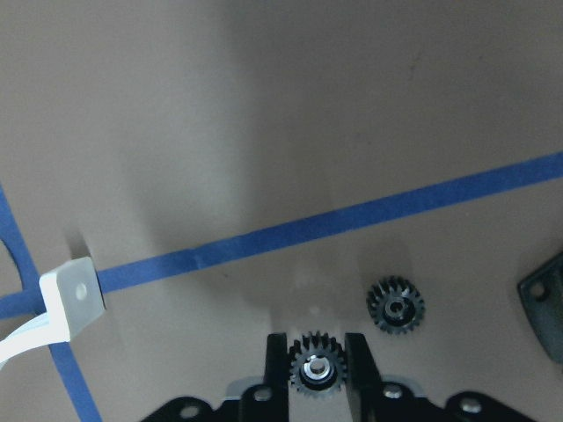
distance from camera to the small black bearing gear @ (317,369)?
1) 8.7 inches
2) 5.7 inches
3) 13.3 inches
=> 2
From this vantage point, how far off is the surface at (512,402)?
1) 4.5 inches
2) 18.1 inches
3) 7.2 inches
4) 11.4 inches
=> 3
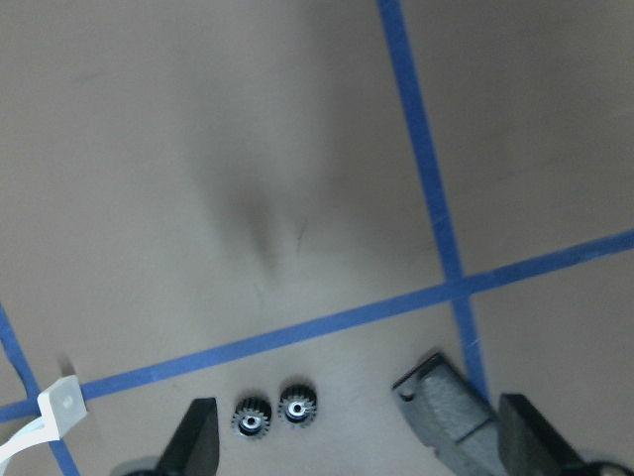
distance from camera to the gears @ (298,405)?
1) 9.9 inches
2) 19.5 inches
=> 1
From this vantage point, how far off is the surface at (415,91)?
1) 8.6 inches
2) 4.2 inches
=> 1
